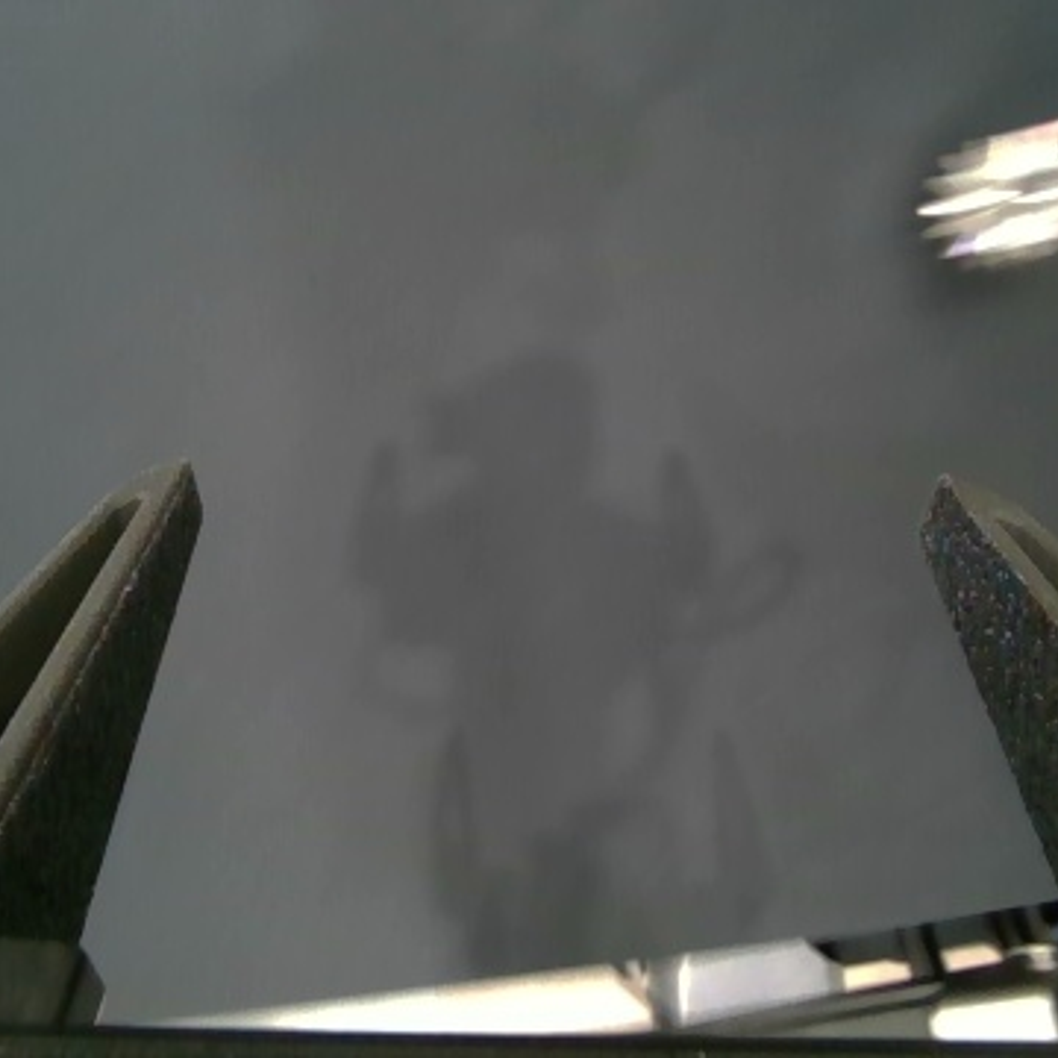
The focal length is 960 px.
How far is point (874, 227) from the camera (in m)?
0.334
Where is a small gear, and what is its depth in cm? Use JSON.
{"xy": [1015, 192], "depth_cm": 30.9}
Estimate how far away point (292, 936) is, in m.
0.394
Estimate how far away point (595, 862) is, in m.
0.384
